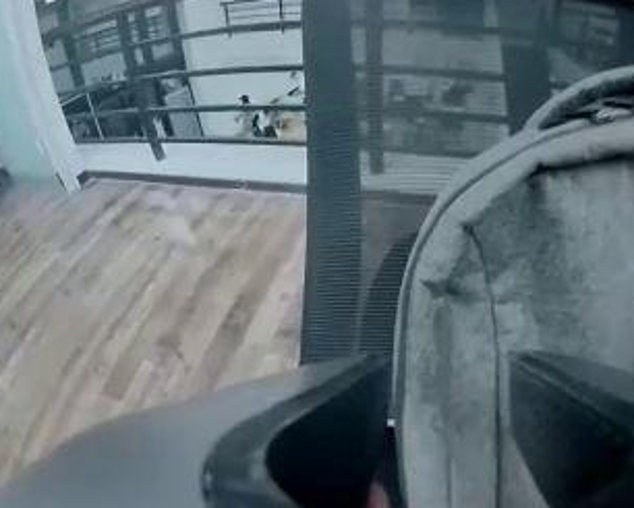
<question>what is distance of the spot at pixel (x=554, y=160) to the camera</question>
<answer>It's roughly 3.7 inches from the lens.</answer>
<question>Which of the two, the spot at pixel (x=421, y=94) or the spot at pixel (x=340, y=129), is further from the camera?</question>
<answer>The spot at pixel (x=340, y=129), it's more distant.</answer>
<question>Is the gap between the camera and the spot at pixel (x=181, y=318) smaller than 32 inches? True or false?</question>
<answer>False.</answer>
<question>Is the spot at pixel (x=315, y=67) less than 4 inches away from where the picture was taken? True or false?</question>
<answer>False.</answer>
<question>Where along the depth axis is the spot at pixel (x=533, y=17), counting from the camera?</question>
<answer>The camera is 5.7 inches from the spot at pixel (x=533, y=17).</answer>
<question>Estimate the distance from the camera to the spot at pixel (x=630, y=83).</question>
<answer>The spot at pixel (x=630, y=83) sits about 3.5 inches away.</answer>
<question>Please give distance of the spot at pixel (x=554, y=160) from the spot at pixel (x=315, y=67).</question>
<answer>Estimated: 8.5 inches.</answer>
